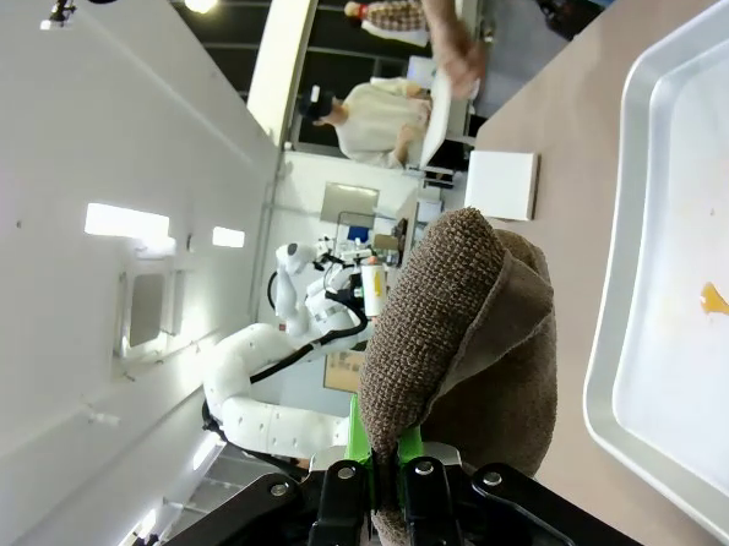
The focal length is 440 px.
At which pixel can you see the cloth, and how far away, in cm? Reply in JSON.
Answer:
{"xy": [466, 338], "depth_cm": 12.1}

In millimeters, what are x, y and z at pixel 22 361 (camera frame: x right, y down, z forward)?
(-1600, 402, 1632)

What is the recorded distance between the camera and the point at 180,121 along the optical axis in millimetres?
2994

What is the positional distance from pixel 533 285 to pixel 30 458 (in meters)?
2.435

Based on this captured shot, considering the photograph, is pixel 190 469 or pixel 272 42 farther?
pixel 272 42

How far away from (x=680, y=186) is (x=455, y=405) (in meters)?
0.306

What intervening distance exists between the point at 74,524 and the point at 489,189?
276.4 centimetres

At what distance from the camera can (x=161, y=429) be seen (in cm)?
317.3

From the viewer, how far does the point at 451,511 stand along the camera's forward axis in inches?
3.54

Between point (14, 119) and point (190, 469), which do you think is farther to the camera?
point (190, 469)

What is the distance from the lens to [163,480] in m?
3.181

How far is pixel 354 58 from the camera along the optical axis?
490.6 cm

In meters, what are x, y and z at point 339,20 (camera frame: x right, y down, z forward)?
(-0.302, -3.082, 4.863)

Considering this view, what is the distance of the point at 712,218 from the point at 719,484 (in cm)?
19.1

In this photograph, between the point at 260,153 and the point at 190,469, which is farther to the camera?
the point at 260,153

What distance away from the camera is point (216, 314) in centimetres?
427.4

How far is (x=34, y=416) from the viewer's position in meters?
1.699

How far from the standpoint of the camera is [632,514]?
0.288 meters
